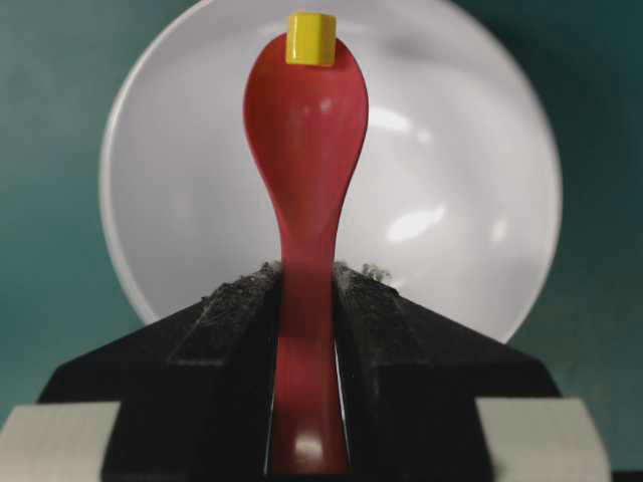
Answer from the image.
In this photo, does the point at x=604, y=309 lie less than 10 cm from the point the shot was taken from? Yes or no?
No.
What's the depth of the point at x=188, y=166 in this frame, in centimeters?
Around 24.5 cm.
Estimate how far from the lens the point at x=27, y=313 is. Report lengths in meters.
Roughly 0.318 m from the viewpoint.
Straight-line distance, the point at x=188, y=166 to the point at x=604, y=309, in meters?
0.173 m or so.
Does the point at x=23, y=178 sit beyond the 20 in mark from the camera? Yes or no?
No.
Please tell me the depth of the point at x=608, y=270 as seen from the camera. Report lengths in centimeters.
Looks like 25.7 cm.
